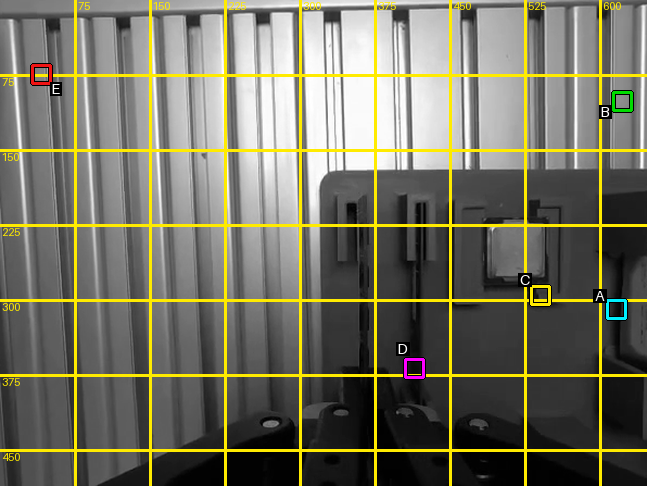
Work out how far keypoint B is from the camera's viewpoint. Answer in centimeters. 24.5cm
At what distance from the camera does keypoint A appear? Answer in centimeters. 24.2cm
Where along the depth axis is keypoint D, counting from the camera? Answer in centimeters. 24.4cm
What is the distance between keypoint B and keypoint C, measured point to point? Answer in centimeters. 12.4cm
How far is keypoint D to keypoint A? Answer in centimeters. 12.2cm
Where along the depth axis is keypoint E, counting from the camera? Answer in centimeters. 24.8cm
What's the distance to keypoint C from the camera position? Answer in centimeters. 23.2cm
